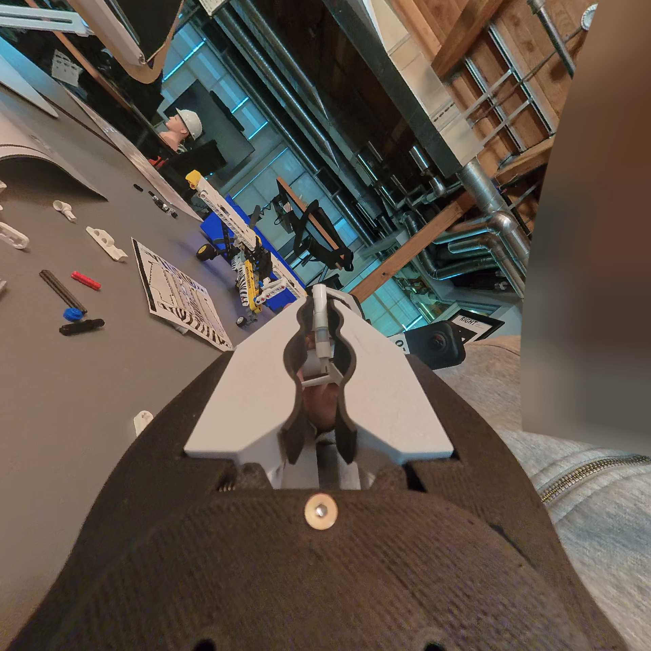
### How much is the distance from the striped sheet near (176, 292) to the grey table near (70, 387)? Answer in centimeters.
17.4 cm

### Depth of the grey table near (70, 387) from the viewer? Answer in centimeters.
12.1 cm

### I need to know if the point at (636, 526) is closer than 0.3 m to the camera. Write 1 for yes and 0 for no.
1

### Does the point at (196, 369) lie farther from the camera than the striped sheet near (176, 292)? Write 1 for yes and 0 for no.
0

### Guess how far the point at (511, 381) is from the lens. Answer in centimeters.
28.1 cm

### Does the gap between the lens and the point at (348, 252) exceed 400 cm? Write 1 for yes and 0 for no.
0

